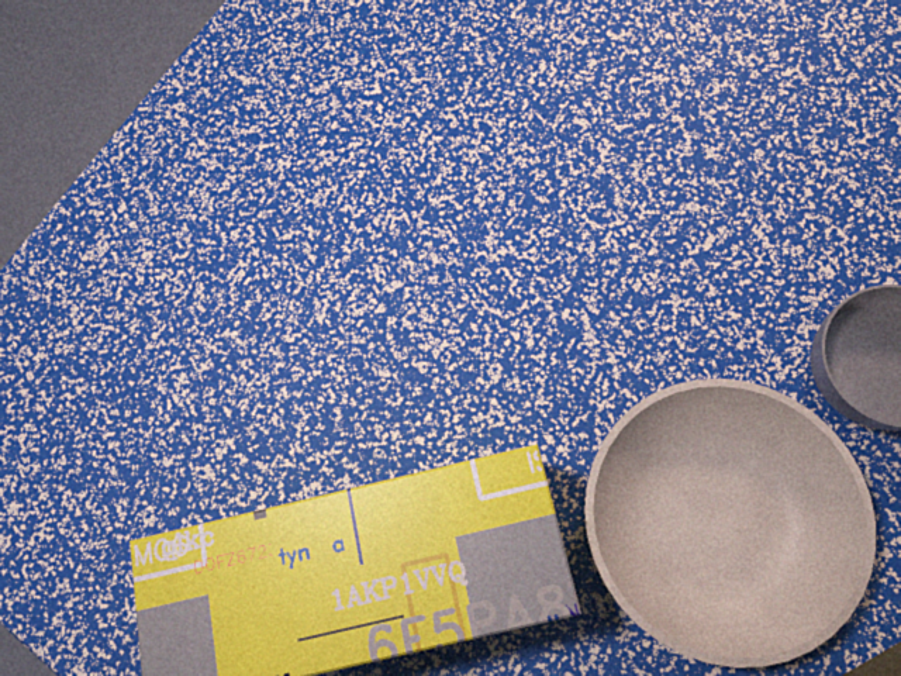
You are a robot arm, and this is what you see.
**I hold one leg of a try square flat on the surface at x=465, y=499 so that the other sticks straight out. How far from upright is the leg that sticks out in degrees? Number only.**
0

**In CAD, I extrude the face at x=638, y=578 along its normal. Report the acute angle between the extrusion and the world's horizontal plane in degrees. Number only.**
45

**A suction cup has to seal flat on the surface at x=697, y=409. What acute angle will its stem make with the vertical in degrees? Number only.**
50

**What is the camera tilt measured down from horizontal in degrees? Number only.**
73

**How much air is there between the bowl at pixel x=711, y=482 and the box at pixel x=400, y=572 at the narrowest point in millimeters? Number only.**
11

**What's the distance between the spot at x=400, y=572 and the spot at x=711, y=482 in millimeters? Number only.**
129

